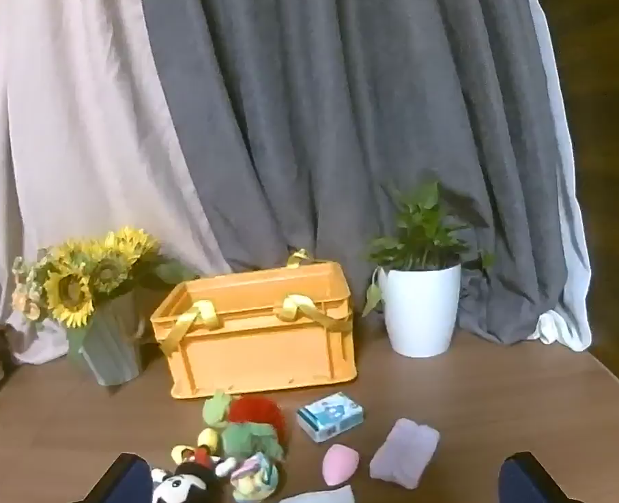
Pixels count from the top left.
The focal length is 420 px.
Question: What is the depth separation between the spot at <558, 394> and the spot at <409, 54>, the farther of the two?
A: 26.4 centimetres
B: 12.8 centimetres
Answer: B: 12.8 centimetres

Question: Need the farther of the spot at <258, 7> and the spot at <22, 293> from the camera.
A: the spot at <258, 7>
B: the spot at <22, 293>
Answer: A: the spot at <258, 7>

Question: What's the distance from my viewpoint to the spot at <387, 82>?
A: 28.1 centimetres
B: 69.9 centimetres
C: 17.9 centimetres
D: 44.3 centimetres
Answer: B: 69.9 centimetres

Question: What's the depth to the spot at <486, 222>?
A: 136.2 centimetres
B: 536.0 centimetres
C: 68.6 centimetres
D: 270.2 centimetres
Answer: C: 68.6 centimetres

